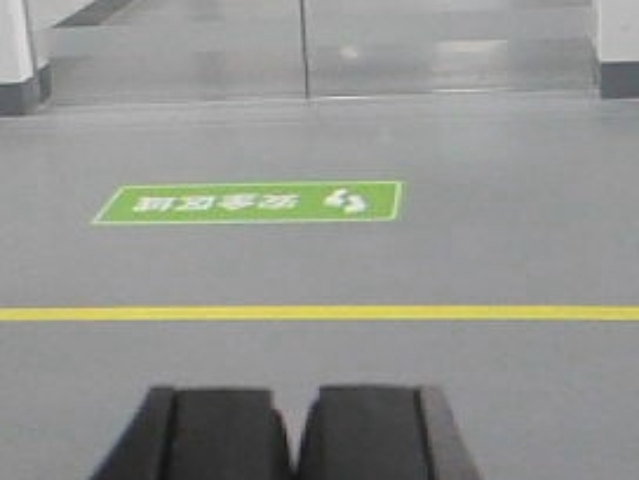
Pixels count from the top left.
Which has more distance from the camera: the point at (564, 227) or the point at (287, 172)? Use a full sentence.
Checking the point at (287, 172) against the point at (564, 227), the farther from the camera turns out to be the point at (287, 172).
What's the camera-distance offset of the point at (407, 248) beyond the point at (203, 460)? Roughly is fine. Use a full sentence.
The difference in camera distance, the point at (407, 248) minus the point at (203, 460), is 2.4 m.
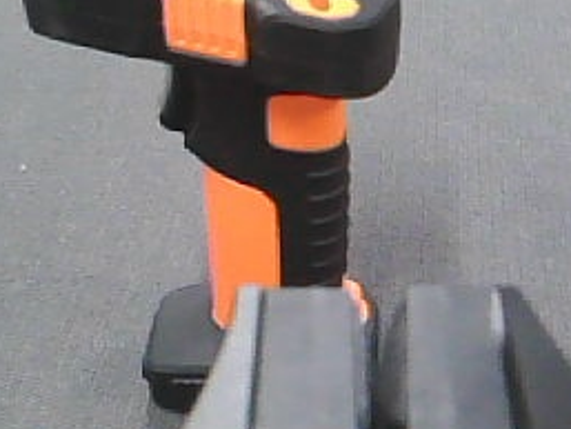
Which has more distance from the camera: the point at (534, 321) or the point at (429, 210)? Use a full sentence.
Checking the point at (429, 210) against the point at (534, 321), the farther from the camera turns out to be the point at (429, 210).
